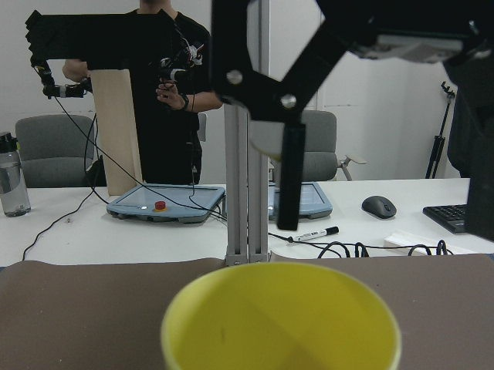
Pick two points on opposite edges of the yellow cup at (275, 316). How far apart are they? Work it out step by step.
Real size ≈ 8.2 cm
Endpoints: (164, 316), (393, 316)
Size in the image = 393 − 164 = 229 px
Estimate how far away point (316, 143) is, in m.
2.227
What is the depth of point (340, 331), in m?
0.142
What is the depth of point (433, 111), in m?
2.560
